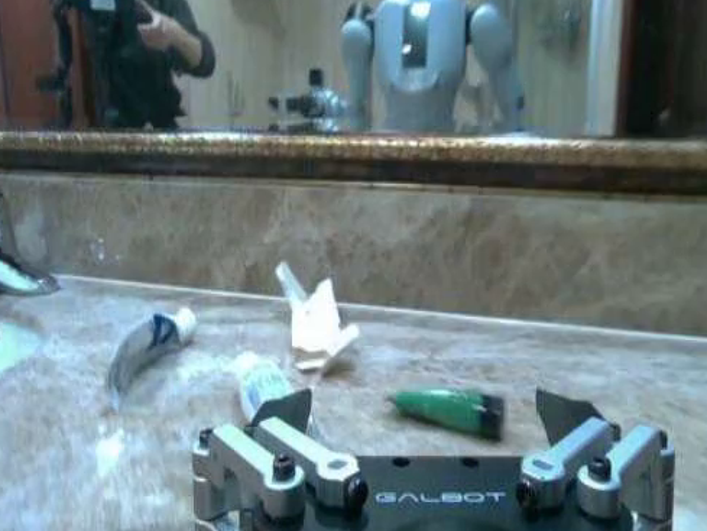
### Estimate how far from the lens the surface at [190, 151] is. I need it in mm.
704 millimeters

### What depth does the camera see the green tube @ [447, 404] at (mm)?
388 millimeters

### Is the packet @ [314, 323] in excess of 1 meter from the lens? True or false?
false

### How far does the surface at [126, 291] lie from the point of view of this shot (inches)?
29.2 inches

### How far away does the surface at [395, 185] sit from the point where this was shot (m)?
0.624 meters

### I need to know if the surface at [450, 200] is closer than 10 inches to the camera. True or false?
false

